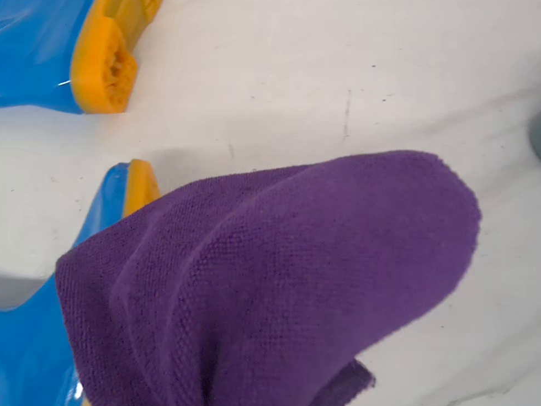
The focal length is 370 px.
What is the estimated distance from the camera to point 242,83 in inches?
14.86

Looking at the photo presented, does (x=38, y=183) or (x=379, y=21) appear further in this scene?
(x=379, y=21)

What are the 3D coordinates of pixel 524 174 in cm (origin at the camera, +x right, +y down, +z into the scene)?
(21.8, -2.2, 35.5)

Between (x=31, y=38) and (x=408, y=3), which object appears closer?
(x=31, y=38)

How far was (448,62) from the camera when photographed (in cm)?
39.9

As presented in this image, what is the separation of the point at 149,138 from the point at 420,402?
30.3cm

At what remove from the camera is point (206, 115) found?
0.361 m

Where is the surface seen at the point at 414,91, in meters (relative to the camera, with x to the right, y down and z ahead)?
(0.136, -0.099, 0.384)

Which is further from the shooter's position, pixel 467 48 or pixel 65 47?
pixel 467 48

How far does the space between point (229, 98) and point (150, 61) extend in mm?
95

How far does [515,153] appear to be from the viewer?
0.363 m

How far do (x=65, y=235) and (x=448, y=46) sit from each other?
0.409m

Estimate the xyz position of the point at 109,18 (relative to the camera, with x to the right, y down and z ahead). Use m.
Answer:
(-0.146, -0.153, 0.324)

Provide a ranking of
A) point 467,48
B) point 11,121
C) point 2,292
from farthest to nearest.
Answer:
point 467,48 → point 11,121 → point 2,292

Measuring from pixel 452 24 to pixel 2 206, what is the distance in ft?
1.563

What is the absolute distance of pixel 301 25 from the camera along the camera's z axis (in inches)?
16.16

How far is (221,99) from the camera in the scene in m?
0.369

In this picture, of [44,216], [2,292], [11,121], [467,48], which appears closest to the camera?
[2,292]

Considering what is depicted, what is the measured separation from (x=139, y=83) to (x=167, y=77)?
0.029m

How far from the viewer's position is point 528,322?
11.98 inches

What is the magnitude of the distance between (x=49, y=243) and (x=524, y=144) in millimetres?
432

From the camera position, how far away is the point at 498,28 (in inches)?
16.47

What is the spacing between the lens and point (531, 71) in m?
0.399
